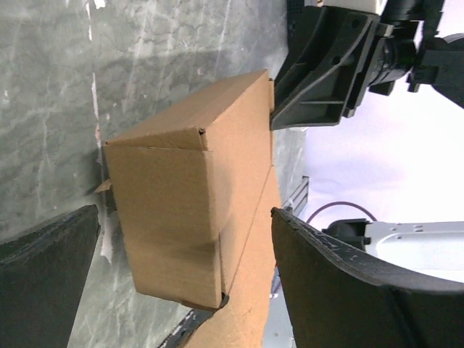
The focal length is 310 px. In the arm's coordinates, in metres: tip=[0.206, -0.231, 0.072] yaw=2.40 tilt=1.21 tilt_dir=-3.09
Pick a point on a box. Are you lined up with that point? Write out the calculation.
Box: at (191, 168)
Going straight down, the gripper lands at: (183, 212)
Offset right in the picture ≈ -0.009 m (measured in the arm's xy plane; from this camera angle, the point appears right of the landing spot)
Offset up in the picture ≈ 0.023 m
Picture right, in the arm's axes = (cos(yaw), sin(yaw)) = (cos(2.40), sin(2.40)) = (-0.737, 0.675)
Picture up, in the arm's axes = (-sin(yaw), cos(yaw)) = (-0.675, -0.737)
Move = offset right * picture right + offset up * picture up = -0.009 * (-0.737, 0.675) + 0.023 * (-0.675, -0.737) = (-0.009, -0.023) m
Goal = tip + move = (0.206, -0.231) + (-0.009, -0.023) = (0.197, -0.254) m
Length of the move = sqrt((-0.009)^2 + (-0.023)^2) = 0.025 m
Lined up (within 0.02 m)? 0.025 >= 0.02, so no
